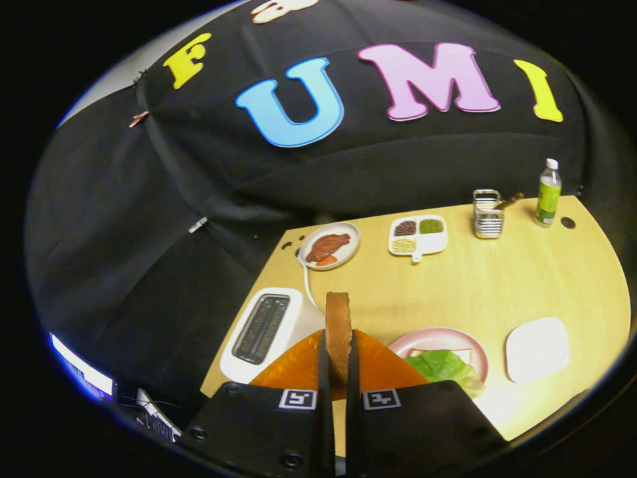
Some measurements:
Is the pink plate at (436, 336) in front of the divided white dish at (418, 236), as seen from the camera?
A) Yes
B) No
A) Yes
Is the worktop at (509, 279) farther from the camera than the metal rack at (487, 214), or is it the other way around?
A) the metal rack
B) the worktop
A) the metal rack
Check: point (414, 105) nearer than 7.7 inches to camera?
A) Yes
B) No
B) No
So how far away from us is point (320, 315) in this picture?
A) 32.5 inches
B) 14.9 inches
B) 14.9 inches
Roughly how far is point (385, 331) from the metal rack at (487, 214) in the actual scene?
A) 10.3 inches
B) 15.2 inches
B) 15.2 inches
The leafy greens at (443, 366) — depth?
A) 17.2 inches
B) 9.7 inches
B) 9.7 inches
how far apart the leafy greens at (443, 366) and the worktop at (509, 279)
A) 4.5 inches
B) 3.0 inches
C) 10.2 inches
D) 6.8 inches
C) 10.2 inches
